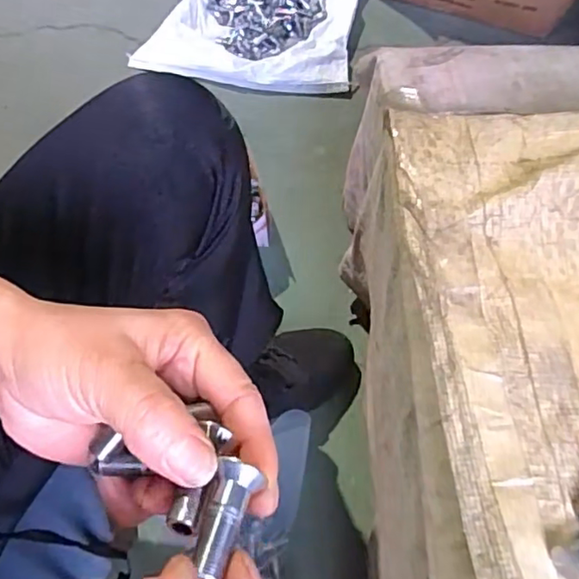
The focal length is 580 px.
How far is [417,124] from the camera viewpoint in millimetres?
506

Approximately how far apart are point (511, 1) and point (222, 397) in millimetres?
1043

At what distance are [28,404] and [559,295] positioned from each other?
1.225ft

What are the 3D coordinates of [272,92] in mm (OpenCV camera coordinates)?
(-30, -342, 967)

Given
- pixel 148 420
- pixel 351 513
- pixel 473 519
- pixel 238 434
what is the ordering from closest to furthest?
pixel 148 420, pixel 238 434, pixel 473 519, pixel 351 513

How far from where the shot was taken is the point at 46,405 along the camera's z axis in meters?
0.215

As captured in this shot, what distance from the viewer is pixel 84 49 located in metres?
1.029

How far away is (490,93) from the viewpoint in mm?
547

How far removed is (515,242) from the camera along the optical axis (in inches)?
17.91

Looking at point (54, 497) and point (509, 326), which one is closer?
point (509, 326)

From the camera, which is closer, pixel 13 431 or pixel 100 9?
pixel 13 431

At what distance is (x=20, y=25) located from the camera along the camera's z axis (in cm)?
106.0

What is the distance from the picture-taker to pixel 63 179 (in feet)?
1.232

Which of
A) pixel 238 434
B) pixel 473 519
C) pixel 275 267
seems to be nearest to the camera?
pixel 238 434

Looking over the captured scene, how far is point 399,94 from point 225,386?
1.353ft

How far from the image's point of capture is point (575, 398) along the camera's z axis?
40.7cm

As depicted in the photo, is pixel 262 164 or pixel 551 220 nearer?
pixel 551 220

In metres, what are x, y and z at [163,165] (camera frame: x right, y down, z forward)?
(-0.083, -0.081, 0.368)

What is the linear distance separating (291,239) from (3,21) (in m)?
0.778

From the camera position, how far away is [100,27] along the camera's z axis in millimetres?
1059

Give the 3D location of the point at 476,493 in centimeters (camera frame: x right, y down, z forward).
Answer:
(11.0, 11.8, 37.3)

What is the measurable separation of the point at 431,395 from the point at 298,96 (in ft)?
2.243

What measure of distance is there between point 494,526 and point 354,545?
1.110 feet
